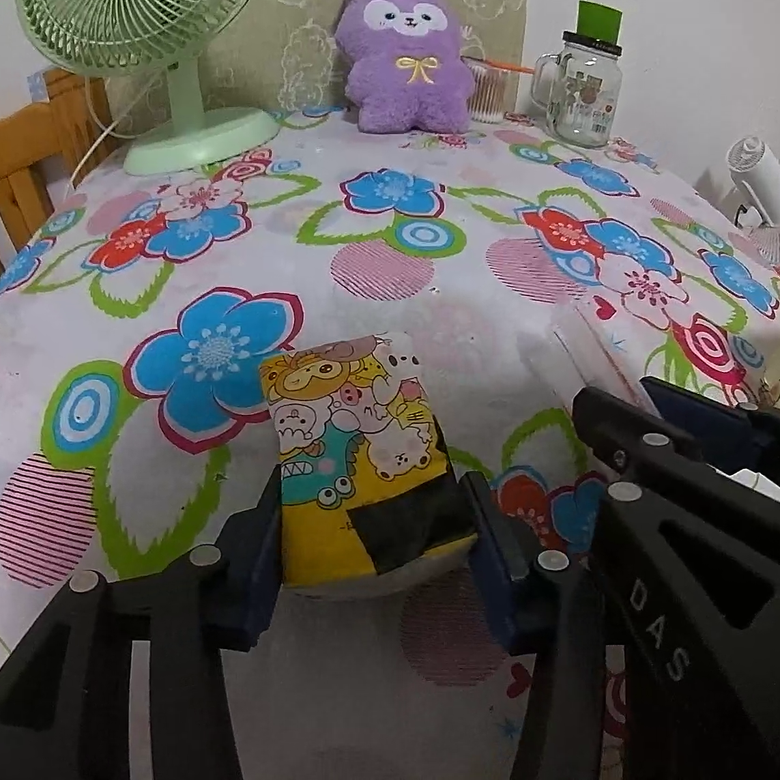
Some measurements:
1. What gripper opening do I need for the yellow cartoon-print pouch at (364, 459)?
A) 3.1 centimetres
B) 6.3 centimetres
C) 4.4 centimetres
C
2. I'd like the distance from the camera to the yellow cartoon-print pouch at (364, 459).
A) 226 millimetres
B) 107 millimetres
B
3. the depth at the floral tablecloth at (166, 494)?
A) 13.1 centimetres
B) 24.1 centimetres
A
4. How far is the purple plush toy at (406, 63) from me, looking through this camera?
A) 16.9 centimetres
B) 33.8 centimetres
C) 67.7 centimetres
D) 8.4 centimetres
B
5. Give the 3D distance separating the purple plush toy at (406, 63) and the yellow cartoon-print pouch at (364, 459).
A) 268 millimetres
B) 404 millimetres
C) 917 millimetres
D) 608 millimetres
B
